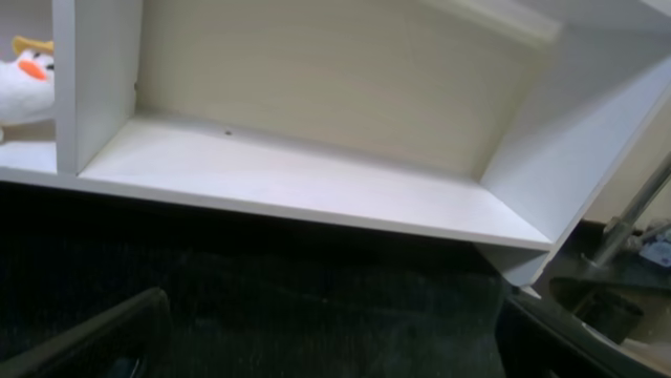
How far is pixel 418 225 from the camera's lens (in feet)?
1.214

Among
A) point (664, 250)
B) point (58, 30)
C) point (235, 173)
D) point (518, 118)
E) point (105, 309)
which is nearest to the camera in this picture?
point (58, 30)

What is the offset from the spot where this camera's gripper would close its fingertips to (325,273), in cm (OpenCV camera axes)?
(-1.0, 6.3, 29.9)

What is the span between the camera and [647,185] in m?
0.582

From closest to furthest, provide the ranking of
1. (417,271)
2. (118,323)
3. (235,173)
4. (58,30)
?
(118,323)
(58,30)
(235,173)
(417,271)

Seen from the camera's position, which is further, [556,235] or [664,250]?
[664,250]

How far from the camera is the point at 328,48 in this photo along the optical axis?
18.05 inches

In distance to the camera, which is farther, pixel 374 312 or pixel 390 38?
pixel 390 38

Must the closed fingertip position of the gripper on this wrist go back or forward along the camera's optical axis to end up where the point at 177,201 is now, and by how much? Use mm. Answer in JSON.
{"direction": "forward", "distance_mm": 191}

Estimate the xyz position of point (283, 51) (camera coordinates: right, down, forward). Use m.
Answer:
(-0.065, -0.183, 0.447)

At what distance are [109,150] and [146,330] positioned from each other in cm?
28.8

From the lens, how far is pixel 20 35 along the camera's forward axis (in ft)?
1.193

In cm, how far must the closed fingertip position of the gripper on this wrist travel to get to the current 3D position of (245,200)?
22.3

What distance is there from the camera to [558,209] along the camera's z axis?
0.462m

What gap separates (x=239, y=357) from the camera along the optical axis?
0.895 ft

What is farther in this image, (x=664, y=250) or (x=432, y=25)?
(x=664, y=250)

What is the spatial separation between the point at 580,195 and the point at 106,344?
1.693ft

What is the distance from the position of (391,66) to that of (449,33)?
0.308 feet

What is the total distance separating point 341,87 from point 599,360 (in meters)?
0.462

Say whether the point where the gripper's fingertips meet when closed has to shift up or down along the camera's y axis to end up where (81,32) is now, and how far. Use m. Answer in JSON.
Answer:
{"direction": "up", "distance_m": 0.140}

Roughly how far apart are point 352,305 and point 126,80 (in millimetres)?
339

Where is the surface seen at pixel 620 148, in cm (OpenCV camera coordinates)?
(33.8, -5.2, 40.2)

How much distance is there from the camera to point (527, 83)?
54.6 centimetres

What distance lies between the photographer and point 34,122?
27.8 cm

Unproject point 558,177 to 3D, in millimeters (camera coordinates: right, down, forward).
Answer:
(309, -20, 470)

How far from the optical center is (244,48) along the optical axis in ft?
1.430

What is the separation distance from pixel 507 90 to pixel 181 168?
0.497 meters
